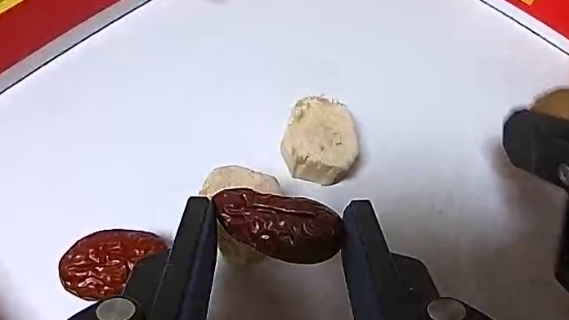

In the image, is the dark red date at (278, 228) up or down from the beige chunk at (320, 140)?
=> down
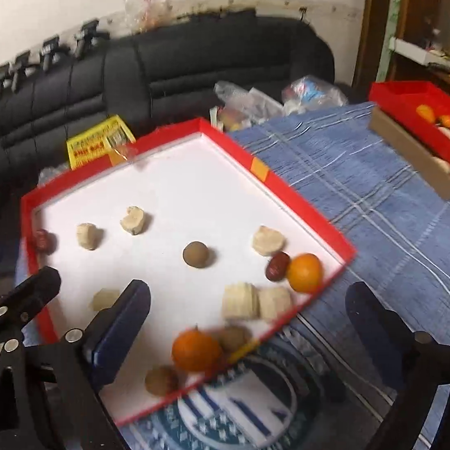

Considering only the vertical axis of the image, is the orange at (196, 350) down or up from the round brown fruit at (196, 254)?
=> down
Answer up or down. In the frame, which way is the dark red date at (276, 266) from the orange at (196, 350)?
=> up
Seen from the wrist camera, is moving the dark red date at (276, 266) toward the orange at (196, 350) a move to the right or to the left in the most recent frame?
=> left
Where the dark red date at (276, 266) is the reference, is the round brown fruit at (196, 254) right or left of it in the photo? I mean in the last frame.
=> left
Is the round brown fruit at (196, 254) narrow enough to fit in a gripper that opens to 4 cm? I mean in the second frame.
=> yes
